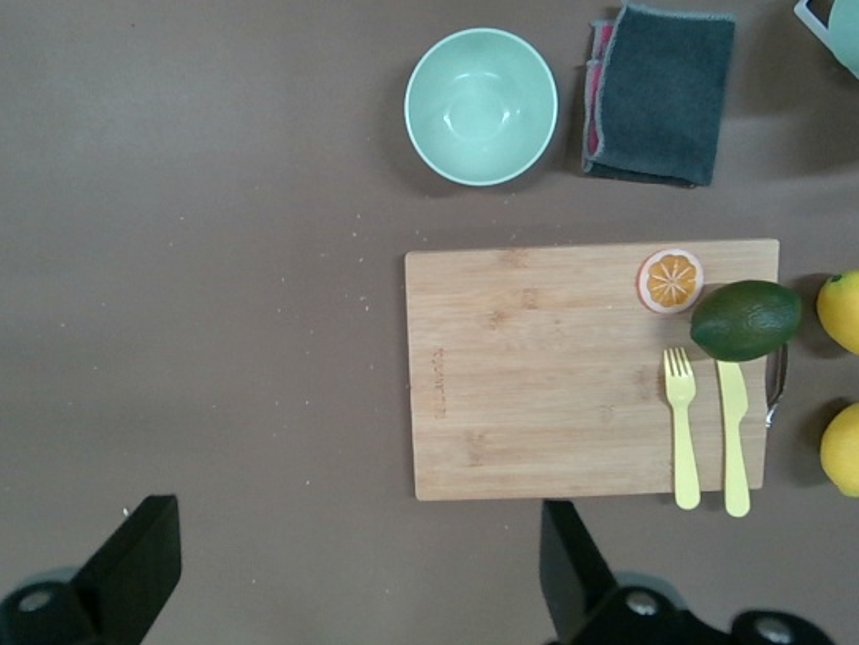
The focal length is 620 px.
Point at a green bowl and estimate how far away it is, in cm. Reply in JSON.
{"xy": [482, 94], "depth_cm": 51.5}
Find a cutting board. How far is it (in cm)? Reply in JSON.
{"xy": [538, 347], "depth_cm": 55.5}
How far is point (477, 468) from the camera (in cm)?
57.9
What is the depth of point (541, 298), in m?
0.55
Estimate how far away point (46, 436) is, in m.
0.60
